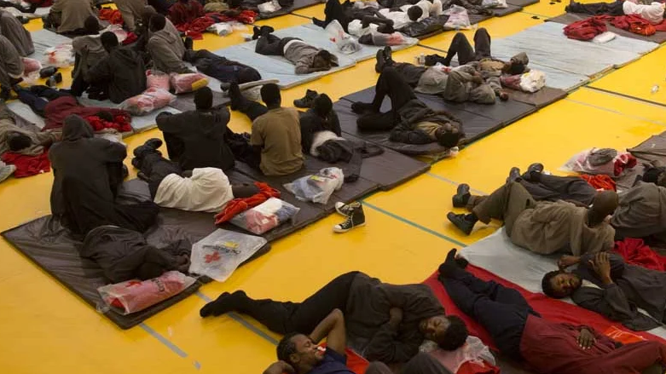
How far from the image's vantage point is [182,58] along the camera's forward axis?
42.7 feet

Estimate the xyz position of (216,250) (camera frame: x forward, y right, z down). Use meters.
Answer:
(7.95, -1.18, 0.64)

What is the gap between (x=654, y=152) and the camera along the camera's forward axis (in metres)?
9.59

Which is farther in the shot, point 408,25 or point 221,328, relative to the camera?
point 408,25

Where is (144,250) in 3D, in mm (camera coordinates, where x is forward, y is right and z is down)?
(7536, -1798, 600)

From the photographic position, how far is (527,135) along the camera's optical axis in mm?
10426

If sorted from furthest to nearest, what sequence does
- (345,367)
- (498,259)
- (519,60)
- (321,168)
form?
(519,60) > (321,168) > (498,259) > (345,367)

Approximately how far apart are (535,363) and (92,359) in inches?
147

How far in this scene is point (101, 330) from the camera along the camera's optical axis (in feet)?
23.4

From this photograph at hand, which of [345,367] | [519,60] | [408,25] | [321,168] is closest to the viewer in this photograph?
[345,367]

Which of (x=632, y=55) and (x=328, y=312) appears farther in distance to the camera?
(x=632, y=55)

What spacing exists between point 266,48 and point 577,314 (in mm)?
8217

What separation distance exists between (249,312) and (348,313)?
3.13 ft

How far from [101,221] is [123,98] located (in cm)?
396

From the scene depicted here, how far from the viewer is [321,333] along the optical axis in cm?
644

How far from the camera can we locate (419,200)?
29.5 ft

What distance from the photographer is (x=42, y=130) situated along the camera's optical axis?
10.9m

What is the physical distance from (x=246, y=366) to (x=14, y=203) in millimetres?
4194

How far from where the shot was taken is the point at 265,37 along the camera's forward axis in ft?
45.1

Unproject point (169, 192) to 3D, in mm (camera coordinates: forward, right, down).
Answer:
(8758, -1824, 64)

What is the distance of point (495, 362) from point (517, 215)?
201 cm

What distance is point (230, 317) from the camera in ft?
23.7

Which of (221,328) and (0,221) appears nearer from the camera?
(221,328)
